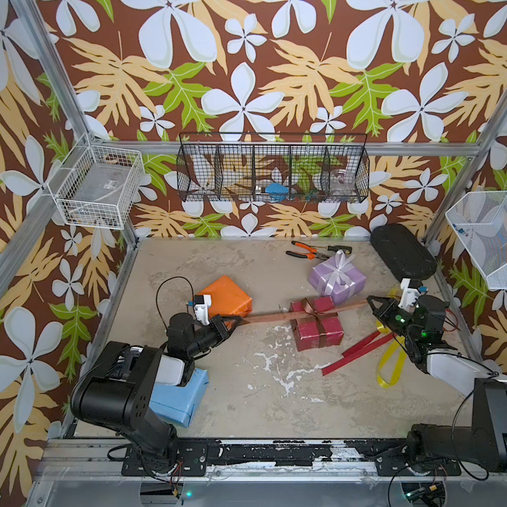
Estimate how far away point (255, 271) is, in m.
1.141
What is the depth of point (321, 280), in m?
1.023
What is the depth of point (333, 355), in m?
0.935
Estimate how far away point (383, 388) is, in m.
0.865
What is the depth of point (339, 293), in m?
0.983
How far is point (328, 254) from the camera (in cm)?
118.0
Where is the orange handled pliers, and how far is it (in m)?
(314, 254), 1.161 m
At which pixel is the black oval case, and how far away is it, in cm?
(411, 260), 108.9 cm
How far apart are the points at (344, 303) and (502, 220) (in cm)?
50.9
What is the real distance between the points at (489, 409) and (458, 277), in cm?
76.4
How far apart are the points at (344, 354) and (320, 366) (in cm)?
8.4
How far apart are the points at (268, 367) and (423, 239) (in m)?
0.841
